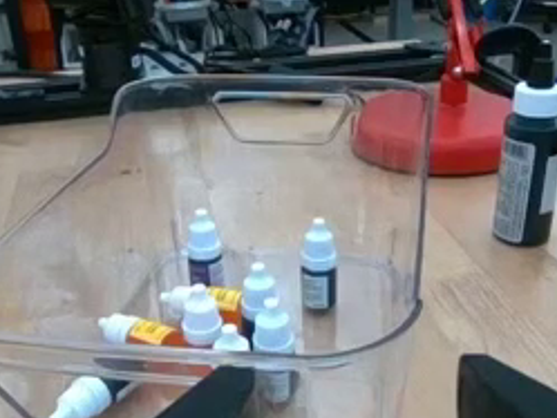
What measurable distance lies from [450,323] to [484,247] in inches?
3.52

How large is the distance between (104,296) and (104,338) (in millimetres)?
23

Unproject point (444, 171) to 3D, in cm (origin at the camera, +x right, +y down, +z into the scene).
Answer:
(12.4, -2.8, 54.3)

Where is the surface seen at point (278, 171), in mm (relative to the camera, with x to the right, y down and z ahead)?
(0, -22, 436)

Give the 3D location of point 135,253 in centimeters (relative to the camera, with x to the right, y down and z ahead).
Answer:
(-8.0, 2.5, 40.6)

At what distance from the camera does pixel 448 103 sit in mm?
602

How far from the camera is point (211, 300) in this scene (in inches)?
12.56

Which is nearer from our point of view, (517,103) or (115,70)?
(517,103)

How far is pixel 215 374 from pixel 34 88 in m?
0.676

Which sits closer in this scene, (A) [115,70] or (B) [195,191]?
(B) [195,191]

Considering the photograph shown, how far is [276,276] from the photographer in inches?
16.38

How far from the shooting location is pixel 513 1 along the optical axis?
273.8 cm

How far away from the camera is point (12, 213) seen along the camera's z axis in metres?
0.517

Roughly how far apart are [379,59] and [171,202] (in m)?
0.408

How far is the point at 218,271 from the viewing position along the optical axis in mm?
395

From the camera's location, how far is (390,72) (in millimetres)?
737

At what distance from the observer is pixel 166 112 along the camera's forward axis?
0.421 metres

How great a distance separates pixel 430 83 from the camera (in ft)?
2.406

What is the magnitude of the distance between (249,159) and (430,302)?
13.5 cm

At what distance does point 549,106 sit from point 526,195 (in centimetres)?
5.3
